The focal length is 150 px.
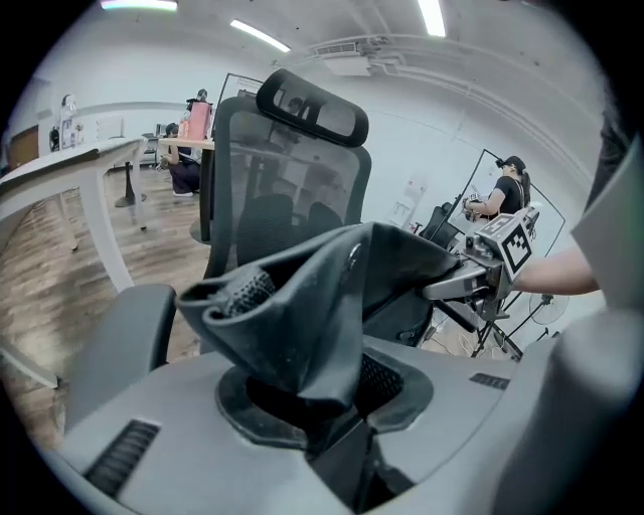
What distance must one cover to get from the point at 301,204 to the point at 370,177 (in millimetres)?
2661

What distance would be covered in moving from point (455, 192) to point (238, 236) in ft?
9.224

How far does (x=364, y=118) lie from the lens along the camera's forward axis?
393 millimetres

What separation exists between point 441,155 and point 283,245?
2852 mm

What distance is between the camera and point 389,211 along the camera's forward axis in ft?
7.476

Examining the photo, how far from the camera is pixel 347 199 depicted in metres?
0.493

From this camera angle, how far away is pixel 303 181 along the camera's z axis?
0.403 metres

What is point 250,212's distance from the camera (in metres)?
0.335

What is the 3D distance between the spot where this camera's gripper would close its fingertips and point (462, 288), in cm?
17.5

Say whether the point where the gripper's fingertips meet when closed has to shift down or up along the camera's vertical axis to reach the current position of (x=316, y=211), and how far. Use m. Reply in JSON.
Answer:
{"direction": "up", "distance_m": 0.185}

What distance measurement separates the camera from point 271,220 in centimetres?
36.7

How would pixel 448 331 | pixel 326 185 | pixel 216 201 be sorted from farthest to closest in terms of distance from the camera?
pixel 448 331 → pixel 326 185 → pixel 216 201

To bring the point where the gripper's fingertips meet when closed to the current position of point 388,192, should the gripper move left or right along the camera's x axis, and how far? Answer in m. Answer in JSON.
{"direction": "right", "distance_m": 1.144}

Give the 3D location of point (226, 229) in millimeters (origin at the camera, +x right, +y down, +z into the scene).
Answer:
(-216, -59, 307)

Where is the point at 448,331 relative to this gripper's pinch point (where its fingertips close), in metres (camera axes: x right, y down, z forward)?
(1.355, 0.769, 1.159)

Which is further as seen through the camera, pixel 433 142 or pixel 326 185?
pixel 433 142

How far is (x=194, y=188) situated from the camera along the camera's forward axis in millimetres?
1575

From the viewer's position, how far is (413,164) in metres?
2.052

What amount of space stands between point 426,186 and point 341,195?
2397 mm

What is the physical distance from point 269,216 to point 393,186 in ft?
8.630

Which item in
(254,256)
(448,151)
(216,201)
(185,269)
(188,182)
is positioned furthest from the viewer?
(448,151)

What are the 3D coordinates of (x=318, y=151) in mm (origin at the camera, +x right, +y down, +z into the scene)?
(-13, -322, 413)

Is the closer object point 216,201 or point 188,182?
point 216,201

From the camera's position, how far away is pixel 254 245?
1.152 feet

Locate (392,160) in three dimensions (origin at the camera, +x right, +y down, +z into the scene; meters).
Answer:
(1.206, -1.646, 2.221)

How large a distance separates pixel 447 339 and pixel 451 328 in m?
0.243

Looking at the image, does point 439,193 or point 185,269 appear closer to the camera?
point 185,269
